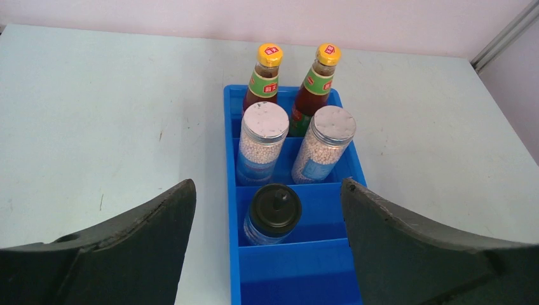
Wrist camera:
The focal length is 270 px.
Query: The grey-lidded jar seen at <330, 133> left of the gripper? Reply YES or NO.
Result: NO.
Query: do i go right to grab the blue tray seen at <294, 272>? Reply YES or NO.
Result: YES.
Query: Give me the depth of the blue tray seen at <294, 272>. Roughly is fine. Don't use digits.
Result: Fifteen inches.
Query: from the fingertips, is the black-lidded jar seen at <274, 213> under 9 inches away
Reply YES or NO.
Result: YES.
